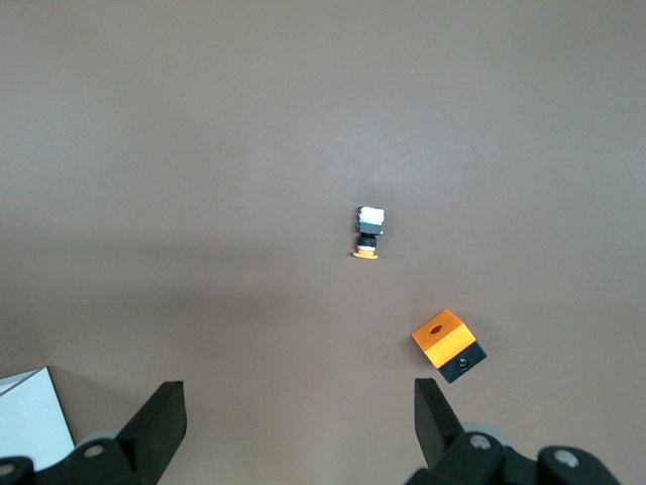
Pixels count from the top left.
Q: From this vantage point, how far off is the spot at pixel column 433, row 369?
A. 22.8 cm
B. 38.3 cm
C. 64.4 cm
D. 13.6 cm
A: C
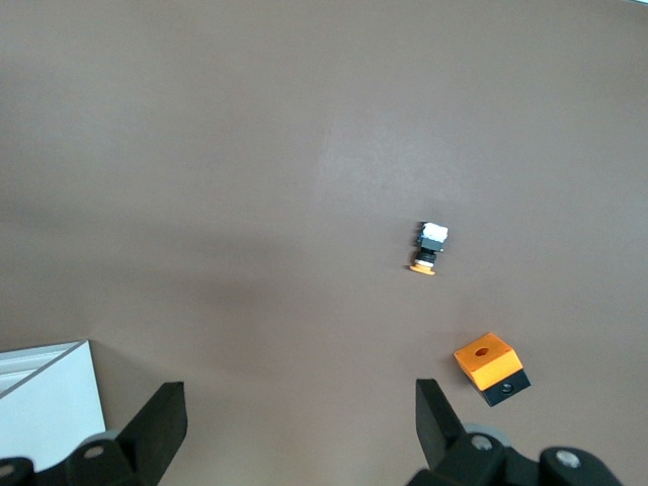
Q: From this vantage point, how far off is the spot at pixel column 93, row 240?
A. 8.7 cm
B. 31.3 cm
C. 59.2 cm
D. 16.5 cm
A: C
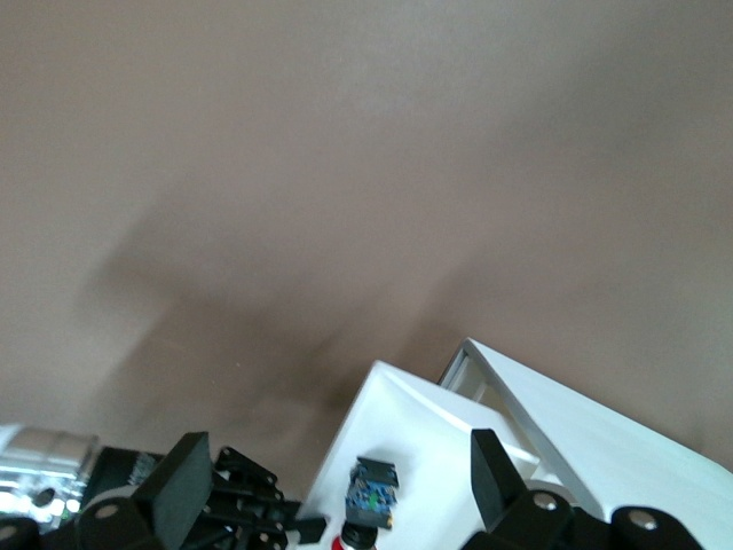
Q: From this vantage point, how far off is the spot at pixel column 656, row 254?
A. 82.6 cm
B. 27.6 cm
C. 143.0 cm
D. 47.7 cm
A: D
